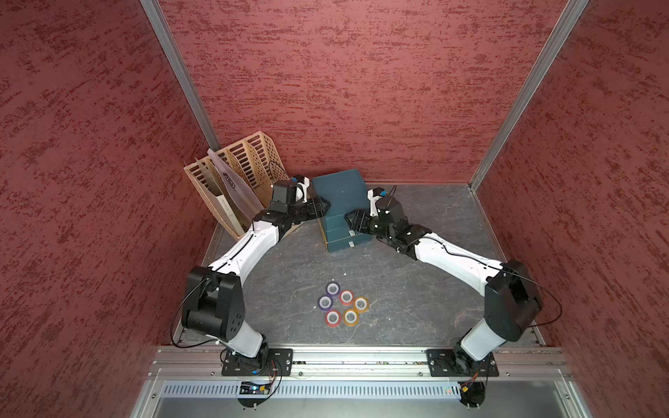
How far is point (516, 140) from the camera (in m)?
0.978
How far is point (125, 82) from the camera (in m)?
0.652
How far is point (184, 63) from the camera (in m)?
0.842
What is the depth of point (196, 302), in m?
0.452
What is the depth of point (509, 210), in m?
1.020
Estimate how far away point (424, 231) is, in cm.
62.8
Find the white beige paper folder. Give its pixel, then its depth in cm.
(217, 192), 78.6 cm
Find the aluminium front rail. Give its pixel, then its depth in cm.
(341, 364), 76.8 cm
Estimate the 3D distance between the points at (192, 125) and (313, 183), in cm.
50.9
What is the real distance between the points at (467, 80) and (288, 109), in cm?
65.8
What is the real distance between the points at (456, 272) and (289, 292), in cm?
58.1
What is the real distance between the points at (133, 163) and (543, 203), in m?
1.258
